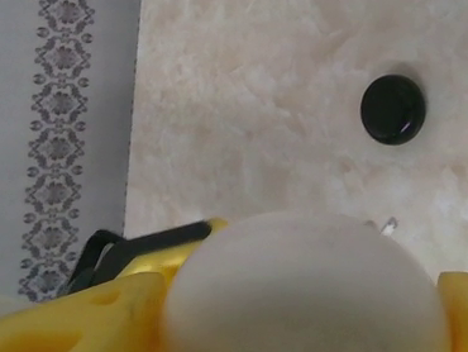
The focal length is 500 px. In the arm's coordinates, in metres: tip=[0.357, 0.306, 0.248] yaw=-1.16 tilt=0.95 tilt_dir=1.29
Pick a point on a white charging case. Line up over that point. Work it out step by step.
White charging case: at (305, 307)
Going straight down, the gripper lands at: (302, 297)
Gap right in the image ≈ 0.012 m
Gap up in the image ≈ 0.002 m
Image right, in the arm's axes = (cos(yaw), sin(yaw)) = (cos(-1.16), sin(-1.16)) = (0.399, -0.917)
Image up, in the arm's axes = (-sin(yaw), cos(yaw)) = (0.917, 0.399)
Move = gap right · image right + gap up · image up = 0.012 · (0.399, -0.917) + 0.002 · (0.917, 0.399) = (0.007, -0.010) m
Target = tip + move = (0.357, 0.306) + (0.007, -0.010) = (0.364, 0.296) m
Length of the move = √(0.007² + (-0.010)²) = 0.012 m
Lined up to begin with (within 0.02 m)? 0.012 < 0.02, so yes
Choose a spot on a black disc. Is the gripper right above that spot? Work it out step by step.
Black disc: at (395, 109)
Going straight down, the gripper lands at: (302, 297)
Gap right in the image ≈ -0.131 m (measured in the arm's xy plane; from this camera angle, the point appears right of the landing spot)
Gap up in the image ≈ 0.058 m
Image right, in the arm's axes = (cos(yaw), sin(yaw)) = (cos(-1.16), sin(-1.16)) = (0.399, -0.917)
Image up, in the arm's axes = (-sin(yaw), cos(yaw)) = (0.917, 0.399)
Move = gap right · image right + gap up · image up = -0.131 · (0.399, -0.917) + 0.058 · (0.917, 0.399) = (0.001, 0.143) m
Target = tip + move = (0.357, 0.306) + (0.001, 0.143) = (0.358, 0.449) m
Length of the move = √(0.001² + 0.143²) = 0.143 m
Lined up (within 0.02 m)? 0.143 ≥ 0.02, so no
